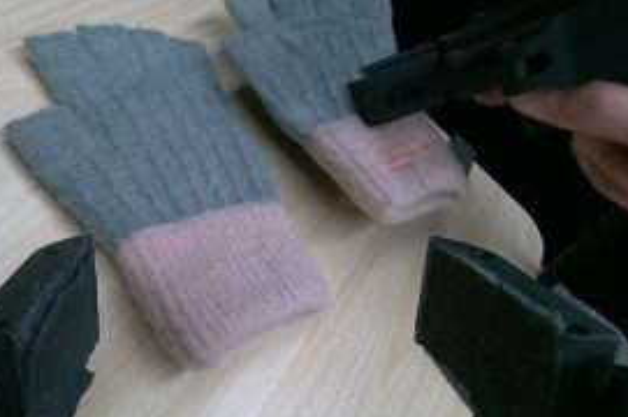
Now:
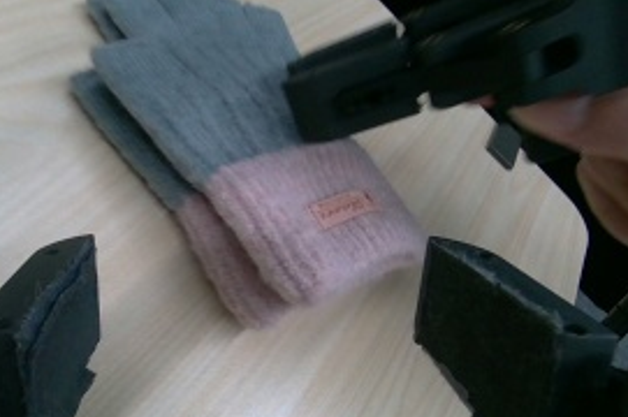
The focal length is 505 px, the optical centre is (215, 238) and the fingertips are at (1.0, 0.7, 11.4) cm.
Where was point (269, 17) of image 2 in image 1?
[193, 50]
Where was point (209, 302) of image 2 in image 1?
[151, 343]
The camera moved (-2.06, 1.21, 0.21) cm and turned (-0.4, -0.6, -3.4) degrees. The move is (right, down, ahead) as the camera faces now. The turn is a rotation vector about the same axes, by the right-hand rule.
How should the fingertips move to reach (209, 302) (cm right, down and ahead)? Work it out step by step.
Same point in image 1: (151, 343)
Lens distortion: small
Corrected for the turn = (151, 343) rotated by (0.4, 0.6, 3.4) degrees = (150, 335)
Shift in x = 150 - 209 = -59 px
Pixels from centre = 150 - 215 = -65 px
Depth = (focal length * move right - pixels from centre * move ahead) / shift = (505 * (-2.06) - (-65) * 0.21) / (-59) = (-1040.3 - (-13.65)) / (-59) = -1026.65 / (-59) = 17.4 cm
Right of the camera = (x - centre x) * depth / focal length = (209 - 215) * 17.4 / 505 = -0.2 cm
Down from the camera = (y - centre y) * depth / focal length = (302 - 238) * 17.4 / 505 = 2.2 cm
Offset = (right, down, depth) - fingertips = (-0.2, 2.2, 17.4) - (1.0, 0.7, 11.4) = (-1.2, 1.5, 6.0) cm
Between the fingers? no
